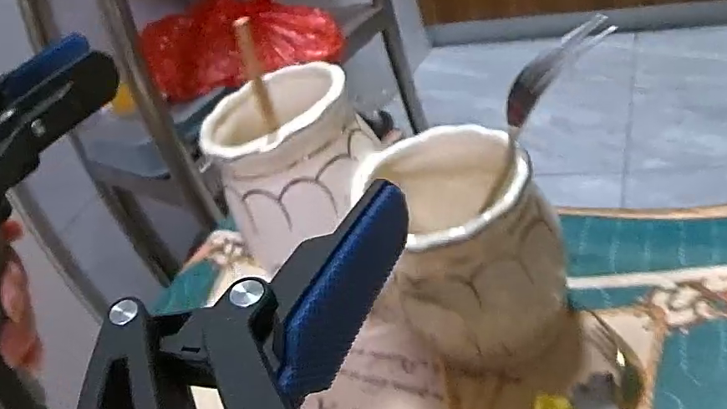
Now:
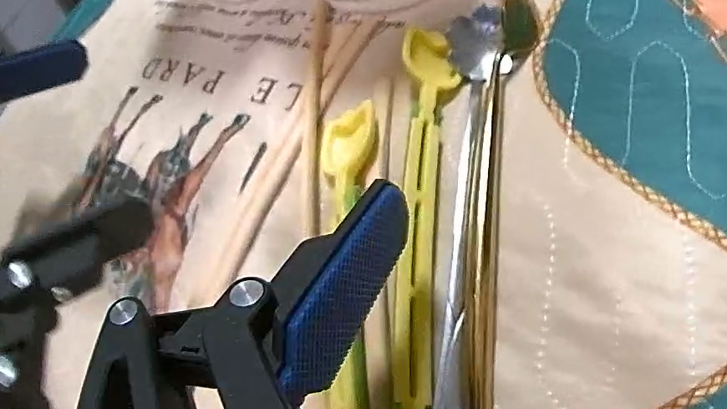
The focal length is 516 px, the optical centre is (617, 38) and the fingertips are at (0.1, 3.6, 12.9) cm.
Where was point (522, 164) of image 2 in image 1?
out of view
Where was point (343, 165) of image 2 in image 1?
out of view
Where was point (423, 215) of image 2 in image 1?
out of view
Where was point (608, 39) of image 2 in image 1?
[704, 384]
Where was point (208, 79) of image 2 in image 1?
out of view
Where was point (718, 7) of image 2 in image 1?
out of view
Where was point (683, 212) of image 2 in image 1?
out of view
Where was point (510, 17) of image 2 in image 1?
[623, 386]
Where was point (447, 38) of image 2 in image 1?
[570, 401]
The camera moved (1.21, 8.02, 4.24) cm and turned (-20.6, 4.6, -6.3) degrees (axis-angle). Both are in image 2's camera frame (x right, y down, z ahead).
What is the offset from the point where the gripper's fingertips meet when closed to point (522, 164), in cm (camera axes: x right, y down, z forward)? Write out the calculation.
Match in image 1: out of view, so can't triangulate
Depth by eye: about 15.5 cm
Right of the camera = (x - centre x) * depth / focal length = (522 - 617) * 15.5 / 516 = -2.9 cm
Down from the camera = (y - centre y) * depth / focal length = (164 - 38) * 15.5 / 516 = 3.8 cm
Offset = (right, down, depth) - fingertips = (-2.9, 3.8, 15.5) - (0.1, 3.6, 12.9) = (-3.0, 0.2, 2.6) cm
Between the fingers? no
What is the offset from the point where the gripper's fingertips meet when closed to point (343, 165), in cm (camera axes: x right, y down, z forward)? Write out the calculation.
Match in image 1: out of view, so can't triangulate
Depth by eye: about 14.2 cm
Right of the camera: about -8.6 cm
Down from the camera: about 4.0 cm
Offset = (right, down, depth) - fingertips = (-8.6, 4.0, 14.2) - (0.1, 3.6, 12.9) = (-8.7, 0.4, 1.3) cm
Between the fingers? no
